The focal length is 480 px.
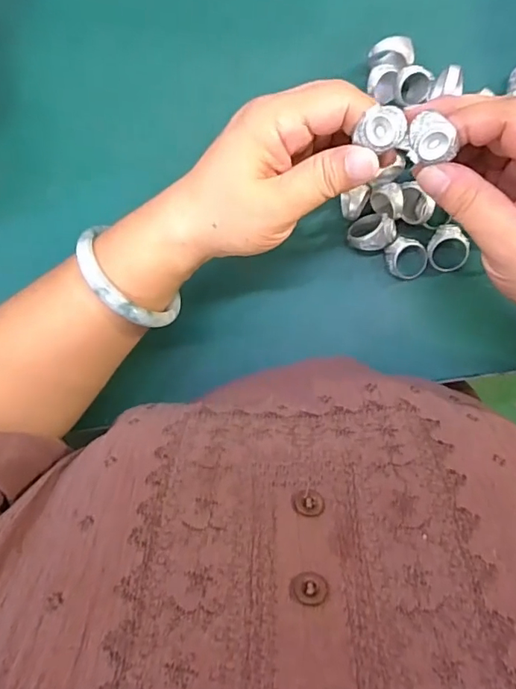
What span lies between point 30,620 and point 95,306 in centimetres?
14.9

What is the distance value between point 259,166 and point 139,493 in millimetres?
158

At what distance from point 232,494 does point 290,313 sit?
17.0 cm

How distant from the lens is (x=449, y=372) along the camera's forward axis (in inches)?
13.06

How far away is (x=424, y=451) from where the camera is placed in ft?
0.746

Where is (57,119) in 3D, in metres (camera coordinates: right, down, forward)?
(-0.157, -0.176, 0.378)

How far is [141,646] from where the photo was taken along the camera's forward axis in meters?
0.167

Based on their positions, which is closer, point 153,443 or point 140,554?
point 140,554

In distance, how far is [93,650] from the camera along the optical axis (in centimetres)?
16.5

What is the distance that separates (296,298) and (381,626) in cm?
22.2

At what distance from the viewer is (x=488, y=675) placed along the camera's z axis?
0.164m

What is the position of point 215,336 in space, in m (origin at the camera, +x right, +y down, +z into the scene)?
(-0.032, -0.006, 0.358)

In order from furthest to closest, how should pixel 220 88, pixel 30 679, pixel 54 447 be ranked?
pixel 220 88 → pixel 54 447 → pixel 30 679

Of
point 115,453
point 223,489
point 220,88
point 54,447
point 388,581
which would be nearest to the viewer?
point 388,581

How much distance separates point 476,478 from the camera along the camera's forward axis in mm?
215

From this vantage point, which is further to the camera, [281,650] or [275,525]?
[275,525]

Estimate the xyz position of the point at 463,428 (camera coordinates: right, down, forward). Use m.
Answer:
(0.105, 0.043, 0.247)

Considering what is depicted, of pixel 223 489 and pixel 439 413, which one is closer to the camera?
pixel 223 489

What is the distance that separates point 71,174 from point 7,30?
12.9 cm

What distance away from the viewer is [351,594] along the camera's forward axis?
18.5cm

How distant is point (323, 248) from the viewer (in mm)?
338

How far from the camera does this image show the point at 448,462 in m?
0.222

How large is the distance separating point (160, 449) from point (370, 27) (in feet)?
1.038
